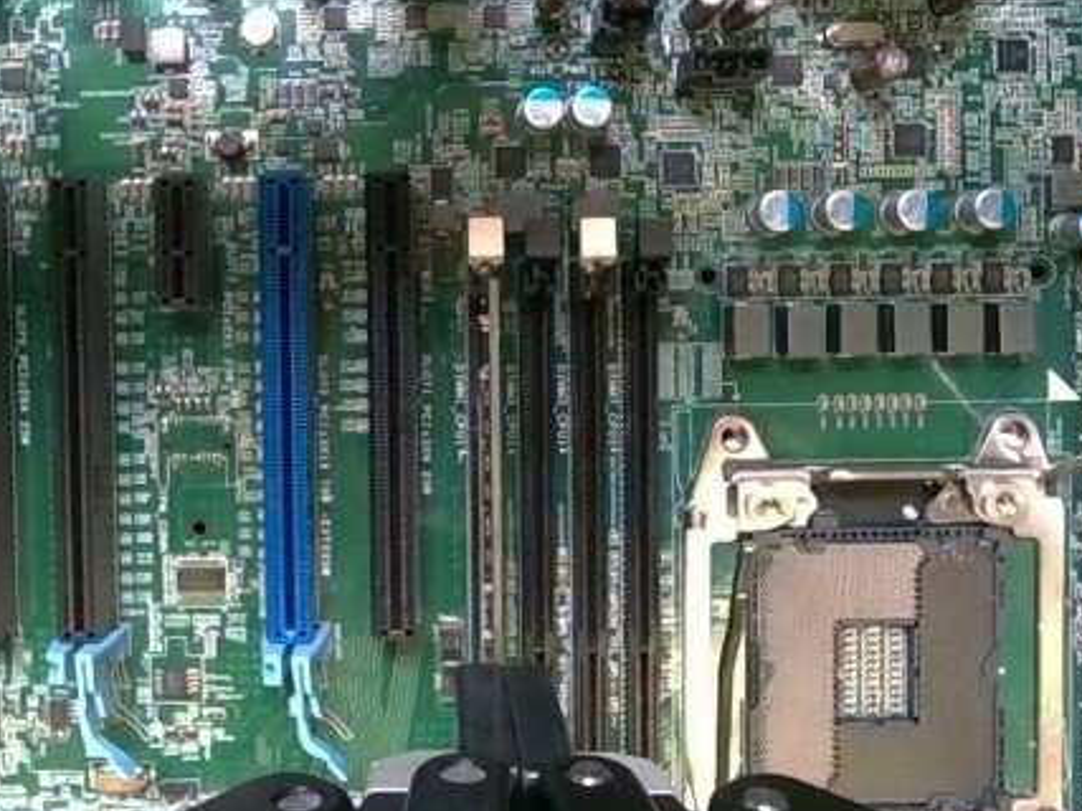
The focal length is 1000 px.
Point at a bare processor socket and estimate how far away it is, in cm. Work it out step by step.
Location: (872, 655)
Opposite edges: (686, 645), (1064, 642)
Apparent span = √((1064 − 686)² + (645 − 642)²) = 378 px
True span ≈ 7.7 cm
Distance from the camera = focal length × true span / apparent span = 1000 × 7.7 / 378 = 20.4 cm
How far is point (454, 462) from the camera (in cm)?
20.0
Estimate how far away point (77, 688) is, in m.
0.186
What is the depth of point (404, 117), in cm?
20.0
